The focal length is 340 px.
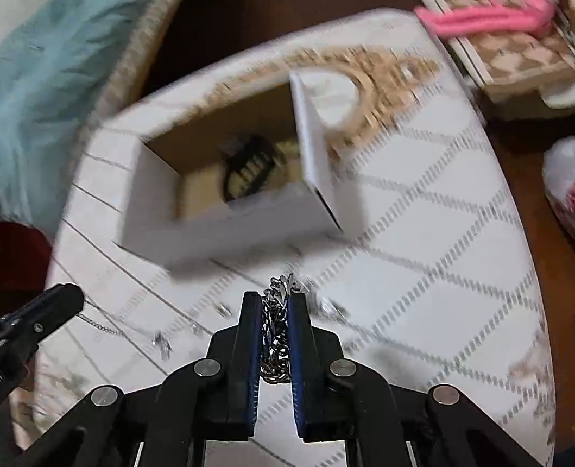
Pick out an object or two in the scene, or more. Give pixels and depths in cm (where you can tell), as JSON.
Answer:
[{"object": "pink plush toy", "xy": [520, 0], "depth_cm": 52.3}, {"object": "chunky silver chain", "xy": [276, 336]}, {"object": "tablecloth", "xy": [412, 239], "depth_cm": 24.0}, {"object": "box", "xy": [222, 228], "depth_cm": 24.7}]

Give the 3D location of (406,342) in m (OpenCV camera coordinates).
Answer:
(0.082, 0.075, 0.213)

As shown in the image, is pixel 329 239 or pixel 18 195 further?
pixel 18 195

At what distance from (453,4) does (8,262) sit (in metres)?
1.276

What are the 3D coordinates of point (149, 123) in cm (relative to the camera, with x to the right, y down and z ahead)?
(-20.6, -16.4, 45.3)

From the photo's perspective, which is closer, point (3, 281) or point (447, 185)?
point (447, 185)

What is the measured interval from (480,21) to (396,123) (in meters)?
0.566

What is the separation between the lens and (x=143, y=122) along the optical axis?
46.2 cm

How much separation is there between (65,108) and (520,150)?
3.254 feet

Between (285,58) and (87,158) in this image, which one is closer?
(285,58)

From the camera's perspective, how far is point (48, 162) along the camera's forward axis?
44.8cm

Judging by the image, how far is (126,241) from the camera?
0.873ft

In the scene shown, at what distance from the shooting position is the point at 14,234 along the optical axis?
504mm

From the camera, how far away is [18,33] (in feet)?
4.277

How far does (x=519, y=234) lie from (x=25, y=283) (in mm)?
1080

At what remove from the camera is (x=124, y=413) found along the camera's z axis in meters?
0.061

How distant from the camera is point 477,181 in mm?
234

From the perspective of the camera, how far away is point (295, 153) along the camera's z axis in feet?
1.026
